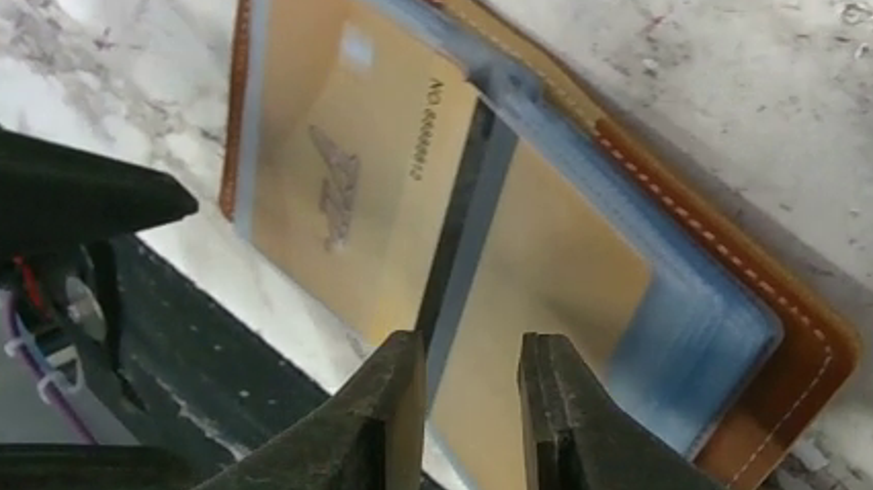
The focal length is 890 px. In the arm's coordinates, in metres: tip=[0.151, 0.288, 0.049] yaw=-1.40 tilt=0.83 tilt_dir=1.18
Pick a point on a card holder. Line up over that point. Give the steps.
Card holder: at (814, 355)
Spot straight below the gripper: (557, 298)
Error right in the image ≈ 0.045 m
Error up in the image ≈ 0.004 m
Image right, in the arm's axes = (cos(yaw), sin(yaw)) = (cos(-1.40), sin(-1.40)) = (0.170, -0.985)
Image up, in the arm's axes = (-sin(yaw), cos(yaw)) = (0.985, 0.170)
Move = error right × image right + error up × image up = 0.045 × (0.170, -0.985) + 0.004 × (0.985, 0.170) = (0.012, -0.044) m
Goal = tip + move = (0.151, 0.288) + (0.012, -0.044) = (0.163, 0.244) m
Length of the move = √(0.012² + (-0.044)²) = 0.046 m
Lined up to begin with (within 0.02 m)? 0.046 ≥ 0.02, so no
